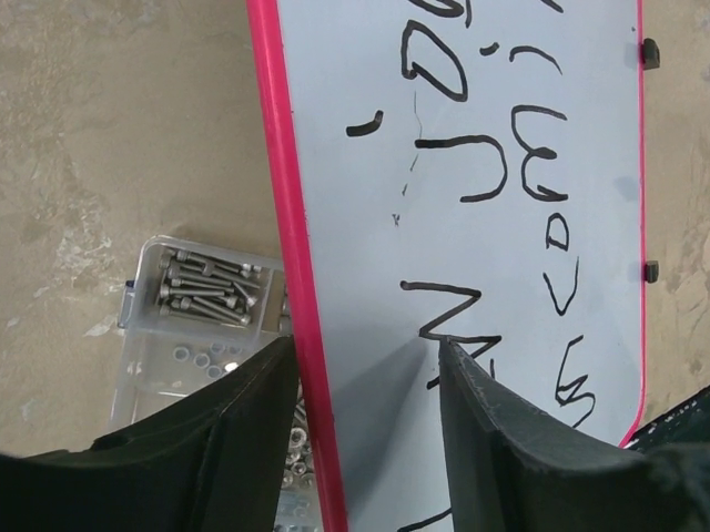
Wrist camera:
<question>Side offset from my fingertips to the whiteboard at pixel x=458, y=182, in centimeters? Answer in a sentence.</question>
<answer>I need to move sideways to line up with the whiteboard at pixel x=458, y=182, and the move is 3.2 cm right.</answer>
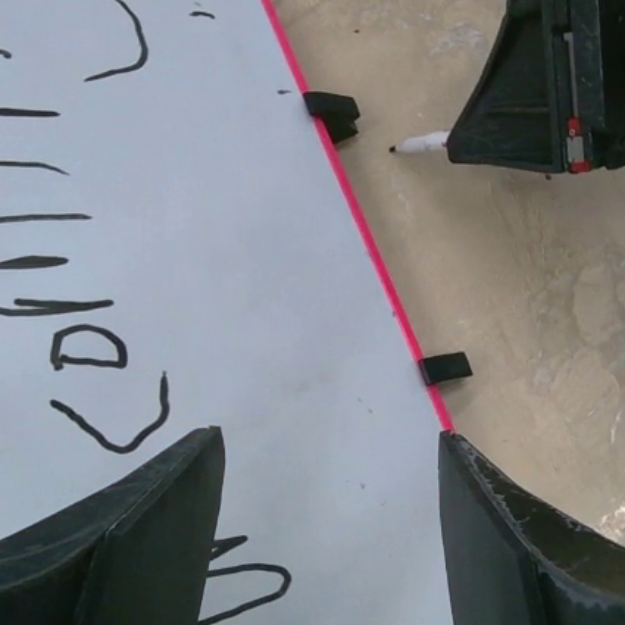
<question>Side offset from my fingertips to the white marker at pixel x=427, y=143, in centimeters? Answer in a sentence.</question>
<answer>I need to move sideways to line up with the white marker at pixel x=427, y=143, and the move is 4.5 cm right.</answer>
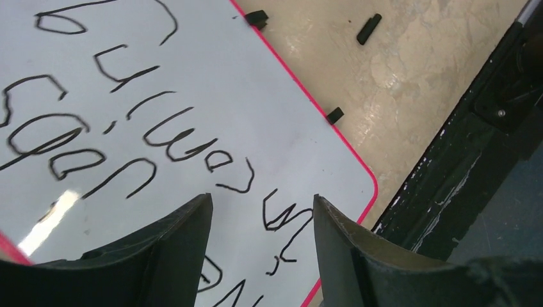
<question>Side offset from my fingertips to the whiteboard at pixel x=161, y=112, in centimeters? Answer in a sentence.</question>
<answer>I need to move sideways to line up with the whiteboard at pixel x=161, y=112, and the move is 9.6 cm left.</answer>
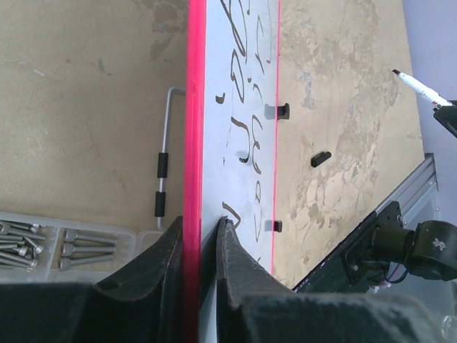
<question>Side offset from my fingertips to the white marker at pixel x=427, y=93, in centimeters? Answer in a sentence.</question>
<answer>I need to move sideways to line up with the white marker at pixel x=427, y=93, and the move is 20.2 cm right.</answer>
